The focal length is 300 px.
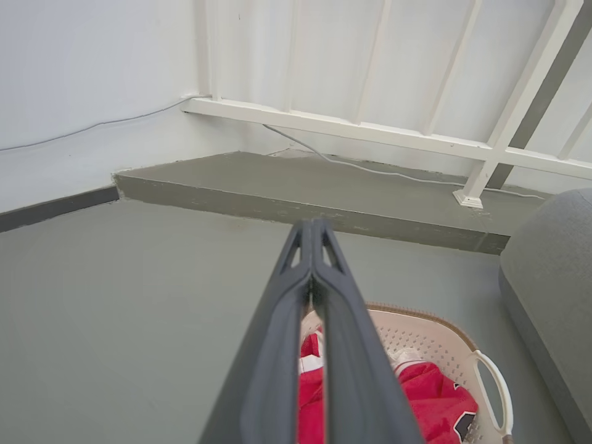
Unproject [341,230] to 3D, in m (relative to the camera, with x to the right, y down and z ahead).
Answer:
(0.129, 0.022, 0.842)

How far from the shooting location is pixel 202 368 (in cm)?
51.8

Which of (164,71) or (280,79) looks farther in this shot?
(280,79)

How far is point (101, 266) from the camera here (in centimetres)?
65.5

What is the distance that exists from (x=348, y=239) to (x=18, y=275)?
74.6cm

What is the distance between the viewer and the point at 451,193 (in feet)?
3.160

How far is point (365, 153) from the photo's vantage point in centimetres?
110.0

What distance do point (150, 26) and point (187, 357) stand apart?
0.699 meters

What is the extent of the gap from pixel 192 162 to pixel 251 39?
0.388m

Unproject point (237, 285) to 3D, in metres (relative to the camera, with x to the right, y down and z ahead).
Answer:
(-0.126, 0.138, 0.662)

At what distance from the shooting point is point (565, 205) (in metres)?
0.531

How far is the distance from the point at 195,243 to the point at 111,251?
183 millimetres

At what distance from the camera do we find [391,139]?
2.661ft

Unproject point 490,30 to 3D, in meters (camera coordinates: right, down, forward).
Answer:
(0.575, -0.566, 0.839)

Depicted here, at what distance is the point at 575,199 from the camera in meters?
0.524

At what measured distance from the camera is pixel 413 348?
53.0 centimetres

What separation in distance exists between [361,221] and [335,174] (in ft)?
0.681

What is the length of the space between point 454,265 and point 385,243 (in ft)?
0.604

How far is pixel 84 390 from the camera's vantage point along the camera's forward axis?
465mm

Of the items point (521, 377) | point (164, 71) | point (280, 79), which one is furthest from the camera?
point (280, 79)

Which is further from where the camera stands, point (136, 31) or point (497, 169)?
point (497, 169)

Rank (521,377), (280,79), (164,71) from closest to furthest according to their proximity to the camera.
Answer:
(521,377)
(164,71)
(280,79)

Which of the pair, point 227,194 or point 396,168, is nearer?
point 227,194
